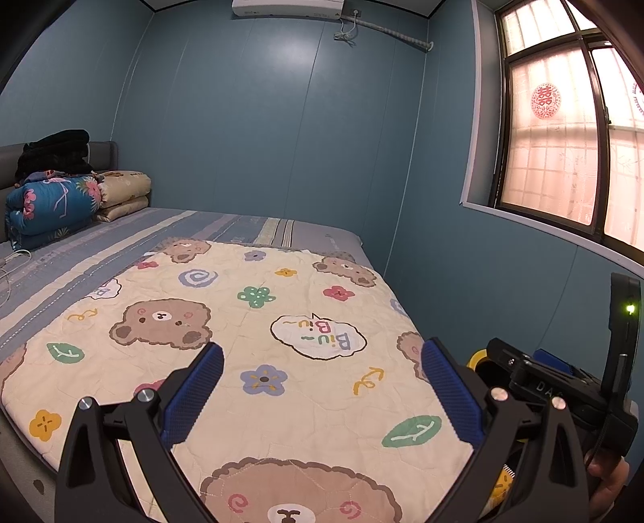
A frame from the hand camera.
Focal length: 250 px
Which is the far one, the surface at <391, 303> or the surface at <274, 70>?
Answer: The surface at <274, 70>.
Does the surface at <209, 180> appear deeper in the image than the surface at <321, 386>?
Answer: Yes.
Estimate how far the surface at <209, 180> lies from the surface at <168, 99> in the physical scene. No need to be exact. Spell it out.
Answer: Ninety centimetres.
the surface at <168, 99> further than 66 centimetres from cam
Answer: Yes.
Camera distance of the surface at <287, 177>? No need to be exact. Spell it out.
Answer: One hundred seventy-two centimetres.
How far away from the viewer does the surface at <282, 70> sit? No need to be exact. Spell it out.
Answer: One hundred thirty-nine centimetres.
